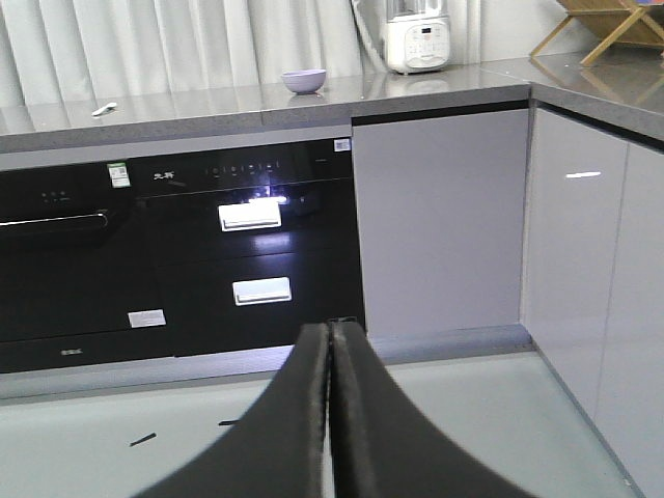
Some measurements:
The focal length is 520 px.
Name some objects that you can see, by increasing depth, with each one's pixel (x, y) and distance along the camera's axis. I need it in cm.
- purple bowl: [305, 81]; 146.1 cm
- white curtain: [52, 51]; 181.2 cm

